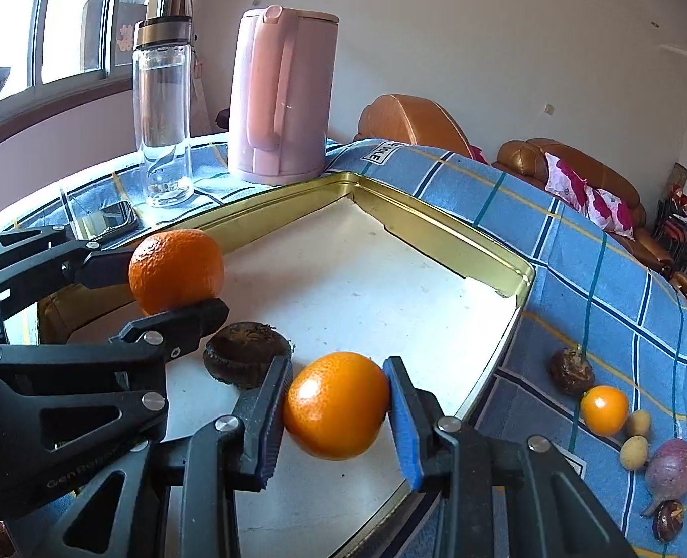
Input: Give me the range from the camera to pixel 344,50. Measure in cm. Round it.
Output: 185 cm
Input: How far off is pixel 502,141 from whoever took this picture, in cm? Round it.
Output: 220 cm
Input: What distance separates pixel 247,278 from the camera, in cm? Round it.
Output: 22 cm
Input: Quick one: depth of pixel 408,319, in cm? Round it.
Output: 21 cm
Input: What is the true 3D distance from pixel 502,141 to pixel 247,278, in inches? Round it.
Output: 107 in
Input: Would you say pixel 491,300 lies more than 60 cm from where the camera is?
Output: no
